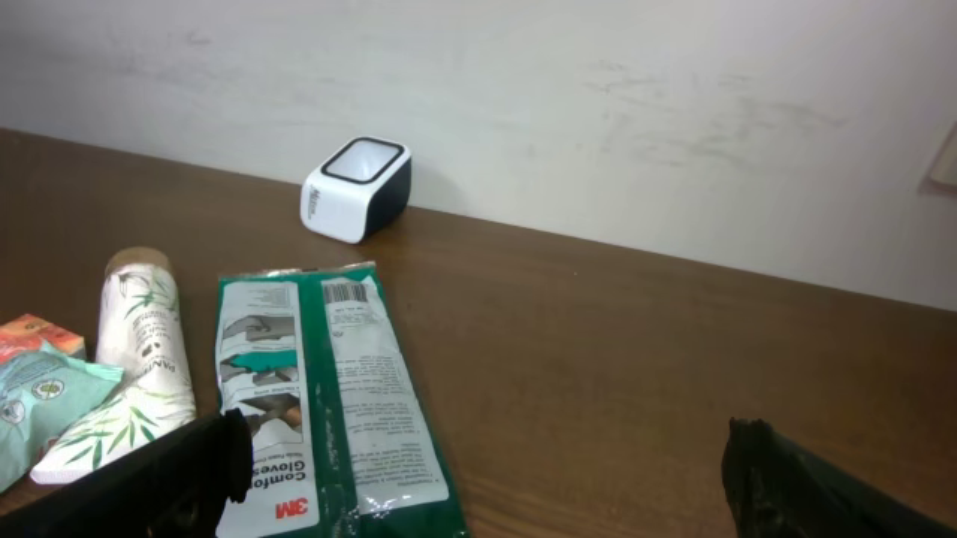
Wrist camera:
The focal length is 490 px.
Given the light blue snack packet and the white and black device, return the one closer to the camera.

the light blue snack packet

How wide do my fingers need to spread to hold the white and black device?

9.9 centimeters

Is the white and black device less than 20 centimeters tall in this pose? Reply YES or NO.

YES

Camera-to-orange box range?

32.2 centimeters

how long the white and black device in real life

14.6 centimeters

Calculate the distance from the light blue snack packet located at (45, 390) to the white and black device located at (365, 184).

33.1 centimeters

